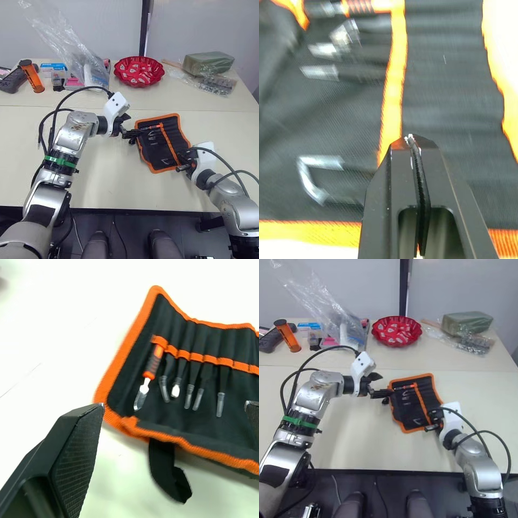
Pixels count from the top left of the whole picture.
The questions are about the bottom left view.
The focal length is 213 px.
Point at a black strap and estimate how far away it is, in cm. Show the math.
Pixel: (168, 471)
Opposite edges: (152, 476), (177, 467)
Span in pixels = sqrt((177 - 152)^2 + (476 - 467)^2) = 27 px
True span: about 1.9 cm
Distance from the camera = focal length * true span / span in pixels = 213 * 1.9 / 27 = 15.0 cm
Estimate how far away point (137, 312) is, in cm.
27.0
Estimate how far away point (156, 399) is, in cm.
18.7
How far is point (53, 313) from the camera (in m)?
0.267
